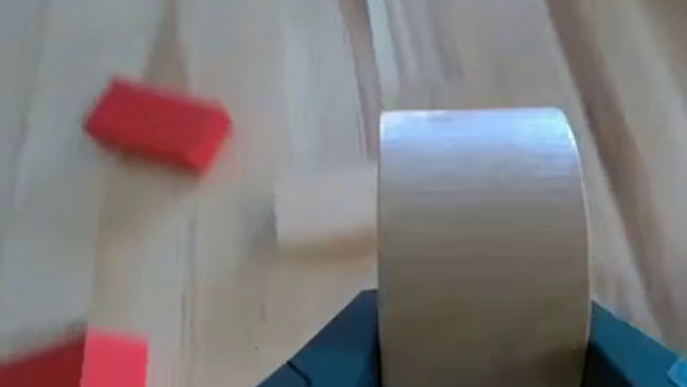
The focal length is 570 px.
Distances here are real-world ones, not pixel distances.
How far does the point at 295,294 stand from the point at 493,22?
0.536 feet

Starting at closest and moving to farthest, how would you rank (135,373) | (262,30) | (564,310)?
(564,310) < (135,373) < (262,30)

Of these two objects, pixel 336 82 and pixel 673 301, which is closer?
pixel 673 301

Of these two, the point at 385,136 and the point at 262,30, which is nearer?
the point at 385,136

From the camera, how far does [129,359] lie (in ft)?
0.743

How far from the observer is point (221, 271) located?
245 mm

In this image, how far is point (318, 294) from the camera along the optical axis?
0.759ft

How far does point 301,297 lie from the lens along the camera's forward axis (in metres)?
0.232

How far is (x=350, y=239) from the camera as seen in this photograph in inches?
9.10

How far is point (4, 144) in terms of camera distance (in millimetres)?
300

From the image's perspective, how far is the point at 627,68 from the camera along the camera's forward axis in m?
0.253

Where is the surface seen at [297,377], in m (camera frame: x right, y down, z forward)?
(-0.006, 0.023, 0.071)

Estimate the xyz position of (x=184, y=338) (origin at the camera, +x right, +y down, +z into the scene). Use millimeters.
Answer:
(-62, 58, 234)

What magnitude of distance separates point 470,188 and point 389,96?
0.631 feet

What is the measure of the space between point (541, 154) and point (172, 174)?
0.216 m

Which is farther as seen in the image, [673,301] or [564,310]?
[673,301]

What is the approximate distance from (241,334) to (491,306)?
16.7 cm

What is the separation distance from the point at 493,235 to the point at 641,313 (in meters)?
0.156

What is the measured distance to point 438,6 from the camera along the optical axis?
0.292 m

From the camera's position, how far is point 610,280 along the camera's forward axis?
0.210m

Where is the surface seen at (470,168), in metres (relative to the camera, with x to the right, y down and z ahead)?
(0.019, -0.004, 0.085)

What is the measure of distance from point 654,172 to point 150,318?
0.709 ft

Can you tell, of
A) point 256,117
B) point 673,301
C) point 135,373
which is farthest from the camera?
point 256,117
